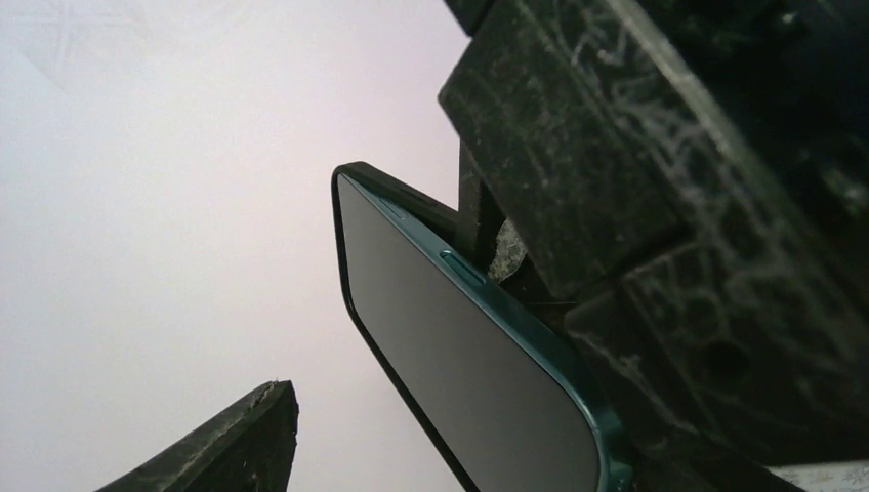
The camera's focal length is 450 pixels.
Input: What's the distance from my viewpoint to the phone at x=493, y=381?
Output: around 110 millimetres
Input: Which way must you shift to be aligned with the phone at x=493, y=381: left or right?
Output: right
